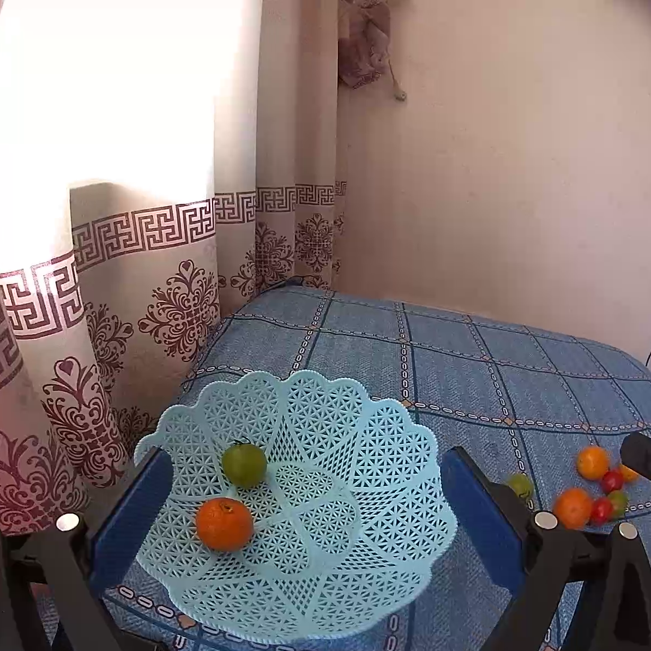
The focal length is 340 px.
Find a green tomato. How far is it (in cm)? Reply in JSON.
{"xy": [245, 463], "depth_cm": 24.0}
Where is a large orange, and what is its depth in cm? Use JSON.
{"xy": [224, 523], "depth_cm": 19.1}
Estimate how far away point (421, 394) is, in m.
0.359
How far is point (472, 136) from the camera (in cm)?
83.6
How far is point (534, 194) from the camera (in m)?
0.859
